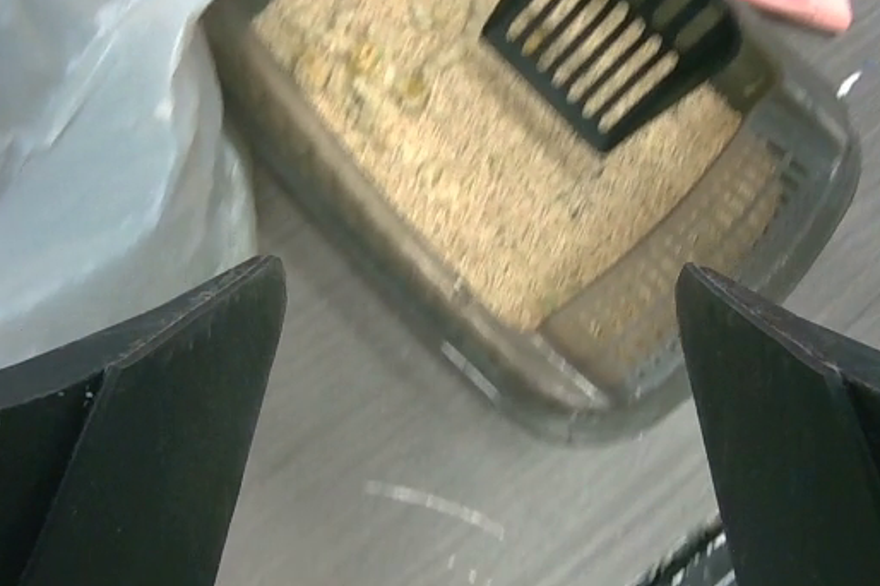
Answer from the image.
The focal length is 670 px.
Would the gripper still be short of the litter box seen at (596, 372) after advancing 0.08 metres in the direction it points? No.
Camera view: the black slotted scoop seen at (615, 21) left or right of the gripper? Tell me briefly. Right, as far as I can tell.
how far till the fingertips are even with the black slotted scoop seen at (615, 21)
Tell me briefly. 0.185 metres forward.
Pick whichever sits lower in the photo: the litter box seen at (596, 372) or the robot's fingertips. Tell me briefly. In the photo, the litter box seen at (596, 372) appears lower than the robot's fingertips.
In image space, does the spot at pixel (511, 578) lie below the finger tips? Yes.
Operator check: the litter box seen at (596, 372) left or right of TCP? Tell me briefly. For the litter box seen at (596, 372), it's right.
